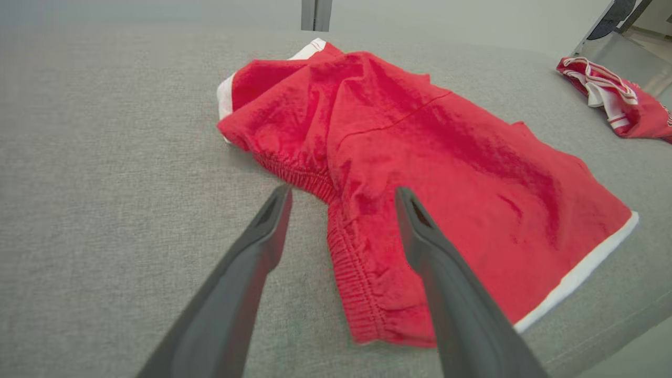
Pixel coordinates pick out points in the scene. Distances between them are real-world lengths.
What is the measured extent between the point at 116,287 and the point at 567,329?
0.304 metres

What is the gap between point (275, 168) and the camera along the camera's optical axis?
19.0cm

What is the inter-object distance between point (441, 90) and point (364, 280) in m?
0.177

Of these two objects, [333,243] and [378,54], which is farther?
[378,54]

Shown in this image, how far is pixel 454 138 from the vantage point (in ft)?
0.723

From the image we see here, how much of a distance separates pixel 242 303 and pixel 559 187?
0.245m

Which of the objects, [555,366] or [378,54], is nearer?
[555,366]

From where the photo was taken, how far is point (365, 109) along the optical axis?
0.701ft

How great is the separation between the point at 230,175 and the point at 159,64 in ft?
0.592

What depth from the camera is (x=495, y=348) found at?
0.051 metres

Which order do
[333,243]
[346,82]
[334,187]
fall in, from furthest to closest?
[346,82] > [334,187] > [333,243]

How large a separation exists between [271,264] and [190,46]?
32.7 centimetres

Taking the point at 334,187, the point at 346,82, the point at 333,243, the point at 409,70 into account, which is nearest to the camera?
the point at 333,243

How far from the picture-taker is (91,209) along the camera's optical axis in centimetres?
16.2

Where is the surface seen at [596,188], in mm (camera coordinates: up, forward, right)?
(-7, 208, 223)

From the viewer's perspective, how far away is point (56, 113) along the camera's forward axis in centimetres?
20.8

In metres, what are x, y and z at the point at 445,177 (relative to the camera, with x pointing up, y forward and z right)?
(0.002, 0.209, 0.091)

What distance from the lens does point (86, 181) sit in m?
0.173

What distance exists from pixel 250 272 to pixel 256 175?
13.5 cm

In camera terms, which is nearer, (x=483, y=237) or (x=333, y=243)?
(x=333, y=243)

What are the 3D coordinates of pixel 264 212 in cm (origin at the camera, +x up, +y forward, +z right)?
(-1.1, 8.8, -2.4)

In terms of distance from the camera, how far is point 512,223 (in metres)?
0.197

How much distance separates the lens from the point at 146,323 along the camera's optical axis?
13.5cm
